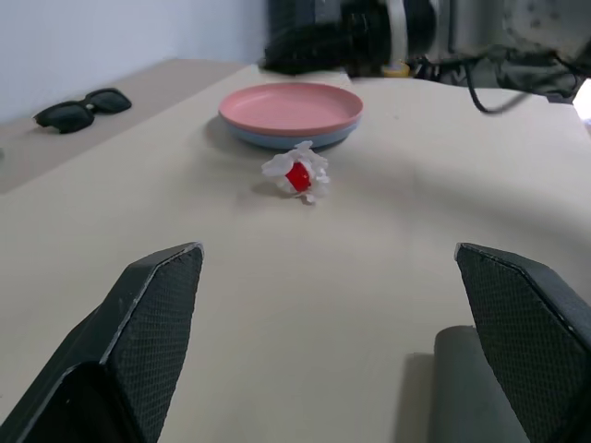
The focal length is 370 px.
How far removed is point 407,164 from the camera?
40.8cm

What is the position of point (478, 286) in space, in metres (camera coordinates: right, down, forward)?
(0.045, 0.015, 0.090)

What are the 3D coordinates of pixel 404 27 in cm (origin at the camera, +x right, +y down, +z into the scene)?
(8.3, -15.1, 27.4)

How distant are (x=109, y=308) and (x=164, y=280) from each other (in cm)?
1.4

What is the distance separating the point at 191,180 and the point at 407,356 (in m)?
0.273

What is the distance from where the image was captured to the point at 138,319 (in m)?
0.065

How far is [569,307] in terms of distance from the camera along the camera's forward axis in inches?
2.53

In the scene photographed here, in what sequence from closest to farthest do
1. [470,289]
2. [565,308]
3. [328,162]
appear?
[565,308] → [470,289] → [328,162]

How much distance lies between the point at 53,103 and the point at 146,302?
0.677 m

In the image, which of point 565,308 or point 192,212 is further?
point 192,212

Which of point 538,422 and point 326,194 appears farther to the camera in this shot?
point 326,194

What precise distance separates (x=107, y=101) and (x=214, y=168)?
0.879 feet

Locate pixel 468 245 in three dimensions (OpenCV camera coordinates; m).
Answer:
(0.044, 0.005, 0.094)

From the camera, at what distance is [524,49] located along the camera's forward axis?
0.269 m

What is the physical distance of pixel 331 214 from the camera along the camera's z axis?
334 millimetres

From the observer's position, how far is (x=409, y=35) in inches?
10.91

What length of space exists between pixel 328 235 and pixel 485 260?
224mm

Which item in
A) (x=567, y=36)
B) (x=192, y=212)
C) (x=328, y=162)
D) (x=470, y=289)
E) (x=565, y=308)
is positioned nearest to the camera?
(x=565, y=308)

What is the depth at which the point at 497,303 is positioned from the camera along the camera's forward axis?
8.2 cm

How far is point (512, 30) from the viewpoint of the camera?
262 mm

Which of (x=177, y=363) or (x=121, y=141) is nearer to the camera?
(x=177, y=363)

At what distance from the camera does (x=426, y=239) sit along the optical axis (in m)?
0.304

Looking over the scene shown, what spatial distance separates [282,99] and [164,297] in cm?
51.2
